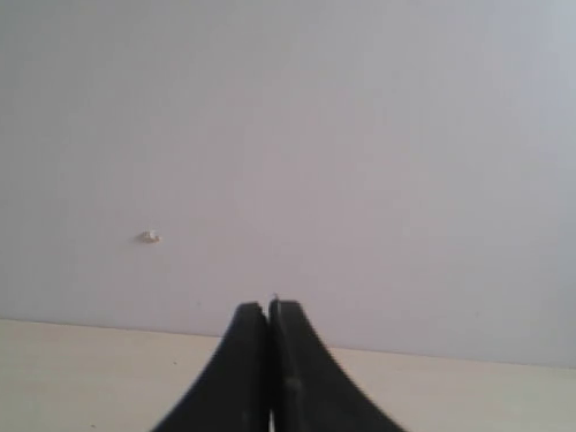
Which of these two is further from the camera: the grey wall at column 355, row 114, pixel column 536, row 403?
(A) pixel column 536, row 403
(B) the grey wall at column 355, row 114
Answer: A
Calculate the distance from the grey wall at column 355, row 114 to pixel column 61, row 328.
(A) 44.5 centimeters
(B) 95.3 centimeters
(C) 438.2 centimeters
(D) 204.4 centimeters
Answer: A
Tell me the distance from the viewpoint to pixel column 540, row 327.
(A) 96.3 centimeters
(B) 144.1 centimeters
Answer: A
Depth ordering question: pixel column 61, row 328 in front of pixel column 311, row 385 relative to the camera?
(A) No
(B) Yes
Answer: A
